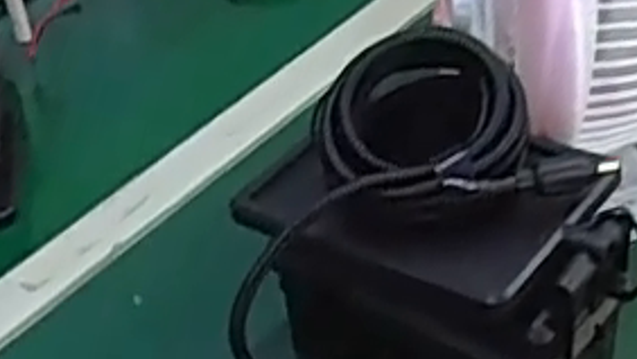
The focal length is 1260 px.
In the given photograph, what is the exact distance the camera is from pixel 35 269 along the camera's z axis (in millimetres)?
760

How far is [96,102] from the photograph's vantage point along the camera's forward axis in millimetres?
987

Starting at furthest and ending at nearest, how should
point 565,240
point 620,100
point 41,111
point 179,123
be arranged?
point 179,123 > point 41,111 > point 620,100 > point 565,240

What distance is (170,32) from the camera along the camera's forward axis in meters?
0.996

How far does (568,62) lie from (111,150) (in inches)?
18.89

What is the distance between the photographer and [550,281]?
564 mm

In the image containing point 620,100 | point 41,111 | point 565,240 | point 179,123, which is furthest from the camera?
point 179,123

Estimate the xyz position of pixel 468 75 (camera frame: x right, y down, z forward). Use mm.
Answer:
(78, -54, 654)

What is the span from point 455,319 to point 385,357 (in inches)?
3.31

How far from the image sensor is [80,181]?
102.6 cm

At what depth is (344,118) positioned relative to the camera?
1.967ft

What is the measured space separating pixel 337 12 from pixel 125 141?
0.205 metres

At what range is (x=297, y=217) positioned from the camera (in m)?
0.586

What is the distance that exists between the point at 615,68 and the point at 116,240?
0.317m

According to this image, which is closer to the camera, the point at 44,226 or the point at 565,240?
the point at 565,240

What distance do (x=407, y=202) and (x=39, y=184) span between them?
0.475m

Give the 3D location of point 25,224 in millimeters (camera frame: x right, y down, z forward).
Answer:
(-229, 35, 1000)

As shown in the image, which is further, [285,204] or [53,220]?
[53,220]

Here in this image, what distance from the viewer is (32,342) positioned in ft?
2.396

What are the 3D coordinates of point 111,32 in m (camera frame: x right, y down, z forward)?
(-0.160, -0.114, 0.984)

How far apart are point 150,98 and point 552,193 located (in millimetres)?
514

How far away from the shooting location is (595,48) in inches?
25.99

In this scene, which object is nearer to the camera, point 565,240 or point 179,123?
point 565,240
